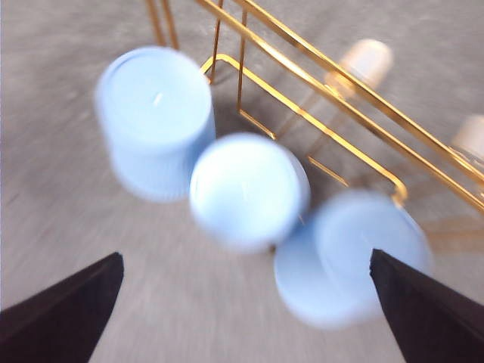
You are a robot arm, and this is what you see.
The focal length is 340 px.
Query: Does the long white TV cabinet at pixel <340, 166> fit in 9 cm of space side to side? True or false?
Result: long white TV cabinet not visible
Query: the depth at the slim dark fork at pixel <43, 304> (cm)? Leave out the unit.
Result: can't see any slim dark fork
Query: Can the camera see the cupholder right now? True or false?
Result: true
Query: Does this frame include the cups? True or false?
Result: true
